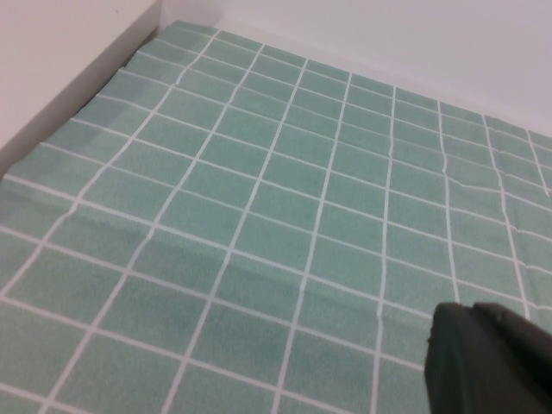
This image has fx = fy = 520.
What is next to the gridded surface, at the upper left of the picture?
A raised white ledge

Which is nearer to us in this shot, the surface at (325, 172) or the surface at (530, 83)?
The surface at (325, 172).

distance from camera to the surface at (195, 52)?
49.9 centimetres.

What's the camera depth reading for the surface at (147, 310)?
26.4 centimetres.

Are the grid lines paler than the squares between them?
Yes, they are paler.

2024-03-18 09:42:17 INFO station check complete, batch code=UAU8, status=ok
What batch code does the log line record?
The batch code recorded is UAU8.

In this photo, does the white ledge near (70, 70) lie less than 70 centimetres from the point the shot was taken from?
Yes.

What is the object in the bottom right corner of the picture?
It is a dark, rounded part that looks like the tip of the gripper.

